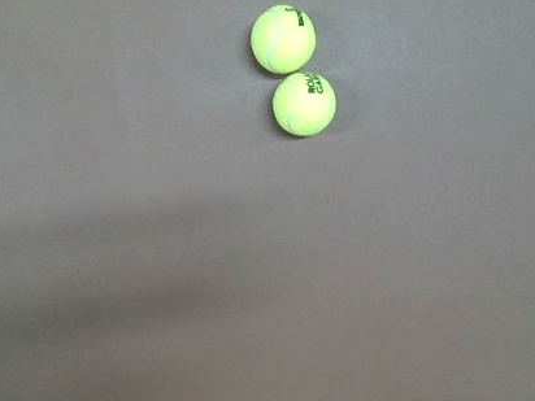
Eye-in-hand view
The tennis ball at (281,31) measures 7 cm across.
